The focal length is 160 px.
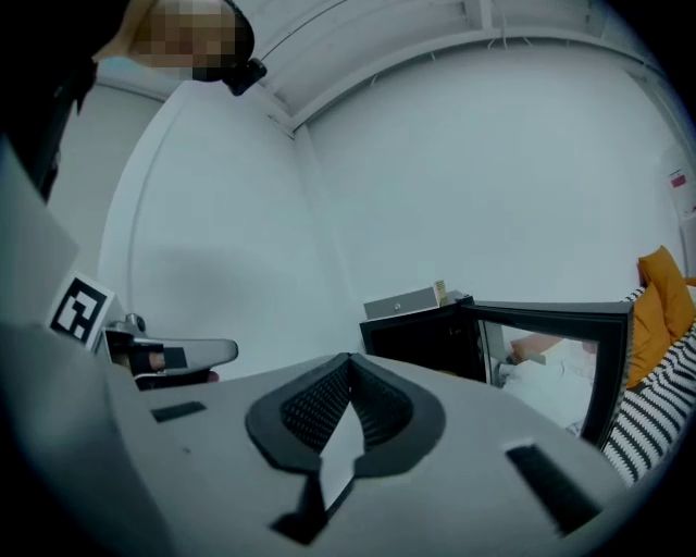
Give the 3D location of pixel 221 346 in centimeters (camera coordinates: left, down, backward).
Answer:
(14.0, 7.8, -14.5)

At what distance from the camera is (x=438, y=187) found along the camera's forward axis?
0.76 meters

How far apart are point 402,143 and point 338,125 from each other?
0.67 metres

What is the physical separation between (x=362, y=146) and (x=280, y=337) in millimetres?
1296

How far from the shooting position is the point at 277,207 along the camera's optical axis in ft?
3.00

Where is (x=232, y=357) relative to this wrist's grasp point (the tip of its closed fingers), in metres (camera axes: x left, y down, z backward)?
(0.121, 0.037, -0.040)

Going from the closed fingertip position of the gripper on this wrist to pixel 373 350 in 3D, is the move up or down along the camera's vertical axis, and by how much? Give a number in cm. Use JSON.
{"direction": "down", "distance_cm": 21.7}

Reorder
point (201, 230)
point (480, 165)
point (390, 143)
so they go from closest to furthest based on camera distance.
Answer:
point (201, 230), point (480, 165), point (390, 143)

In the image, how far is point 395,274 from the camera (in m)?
0.86

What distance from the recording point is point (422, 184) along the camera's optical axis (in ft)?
2.62

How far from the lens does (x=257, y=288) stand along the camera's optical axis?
25.29 inches

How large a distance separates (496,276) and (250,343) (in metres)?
1.09

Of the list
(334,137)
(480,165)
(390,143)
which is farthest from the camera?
(334,137)

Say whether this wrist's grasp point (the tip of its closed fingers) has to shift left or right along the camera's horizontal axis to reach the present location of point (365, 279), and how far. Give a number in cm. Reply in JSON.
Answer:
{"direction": "right", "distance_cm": 10.4}

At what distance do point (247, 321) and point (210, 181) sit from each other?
657 mm

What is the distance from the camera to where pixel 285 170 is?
3.578 ft

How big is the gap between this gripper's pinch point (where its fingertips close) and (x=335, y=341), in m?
0.92

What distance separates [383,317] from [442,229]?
56.2 centimetres

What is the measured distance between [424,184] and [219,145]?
116.8 centimetres

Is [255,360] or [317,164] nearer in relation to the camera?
[255,360]

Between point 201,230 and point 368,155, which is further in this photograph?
point 368,155

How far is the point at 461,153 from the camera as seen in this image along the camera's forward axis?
0.68m

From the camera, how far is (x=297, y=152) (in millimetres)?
1267

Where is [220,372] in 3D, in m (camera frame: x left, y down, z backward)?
(0.412, 0.313, -0.400)

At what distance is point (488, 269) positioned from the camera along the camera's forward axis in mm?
636

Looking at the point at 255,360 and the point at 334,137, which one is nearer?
the point at 255,360

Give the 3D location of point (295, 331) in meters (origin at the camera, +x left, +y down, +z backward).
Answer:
(0.253, 0.265, -0.731)
